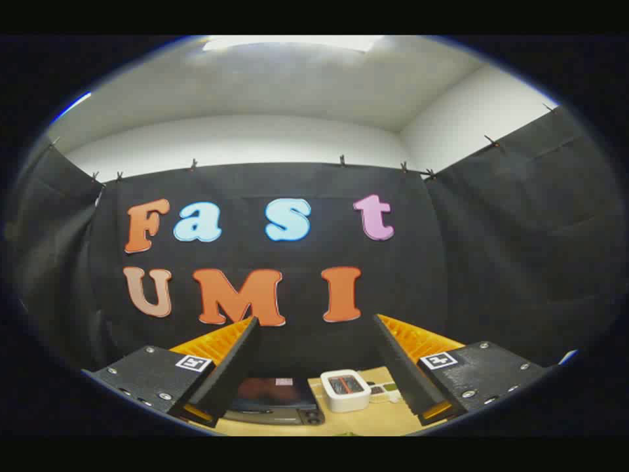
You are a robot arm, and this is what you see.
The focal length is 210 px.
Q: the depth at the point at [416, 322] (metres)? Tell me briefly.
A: Depth: 0.847 meters.
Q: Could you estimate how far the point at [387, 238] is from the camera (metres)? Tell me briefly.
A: Depth: 0.922 meters.
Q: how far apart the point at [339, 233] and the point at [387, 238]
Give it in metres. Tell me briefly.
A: I get 0.228 meters.
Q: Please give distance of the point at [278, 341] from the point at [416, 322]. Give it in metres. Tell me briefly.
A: Approximately 0.631 meters.
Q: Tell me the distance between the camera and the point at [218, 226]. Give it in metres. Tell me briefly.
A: Depth: 0.814 meters.
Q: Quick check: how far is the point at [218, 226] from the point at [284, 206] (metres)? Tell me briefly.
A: Close to 0.290 meters.
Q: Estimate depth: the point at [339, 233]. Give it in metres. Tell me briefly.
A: Looks like 0.888 meters.
